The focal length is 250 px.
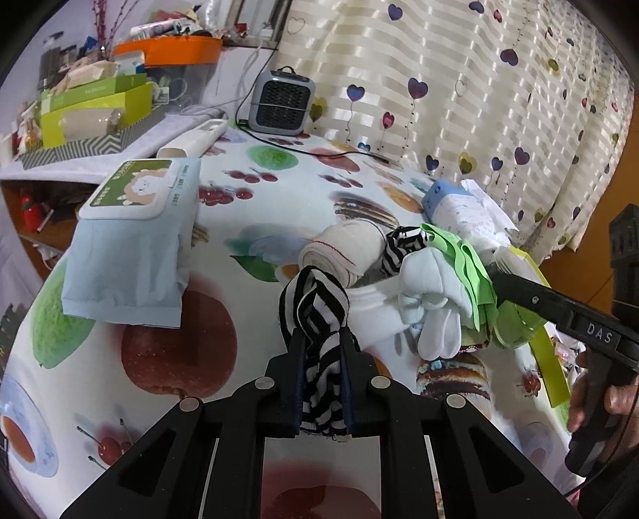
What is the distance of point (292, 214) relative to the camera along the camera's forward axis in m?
0.260

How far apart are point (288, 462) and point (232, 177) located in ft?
0.977

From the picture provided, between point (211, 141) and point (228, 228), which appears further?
point (211, 141)

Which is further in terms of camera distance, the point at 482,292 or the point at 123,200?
the point at 482,292

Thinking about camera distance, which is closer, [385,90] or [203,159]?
[203,159]

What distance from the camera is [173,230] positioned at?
12.3 cm

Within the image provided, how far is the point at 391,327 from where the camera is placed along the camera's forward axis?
0.163 meters

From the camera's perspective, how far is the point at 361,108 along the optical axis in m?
0.526

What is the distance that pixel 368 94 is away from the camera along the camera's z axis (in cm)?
50.0

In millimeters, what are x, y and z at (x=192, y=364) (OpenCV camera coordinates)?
(-79, 58, 131)

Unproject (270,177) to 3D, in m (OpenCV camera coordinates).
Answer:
(-0.063, -0.123, 0.304)

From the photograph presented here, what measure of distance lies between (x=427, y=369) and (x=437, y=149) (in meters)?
0.676

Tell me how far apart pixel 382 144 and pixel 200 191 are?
1.789 ft

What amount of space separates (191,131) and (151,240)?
0.273 metres

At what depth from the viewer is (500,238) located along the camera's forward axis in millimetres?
260

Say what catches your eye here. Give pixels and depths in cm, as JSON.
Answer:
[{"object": "rolled cream towel", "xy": [344, 252], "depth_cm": 17.4}, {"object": "black-and-white striped sock", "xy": [316, 308], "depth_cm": 11.8}, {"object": "fruit-and-burger printed tablecloth", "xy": [168, 351], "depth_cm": 13.0}]

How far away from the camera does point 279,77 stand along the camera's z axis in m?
0.345

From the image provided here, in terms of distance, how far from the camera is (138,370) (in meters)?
0.114
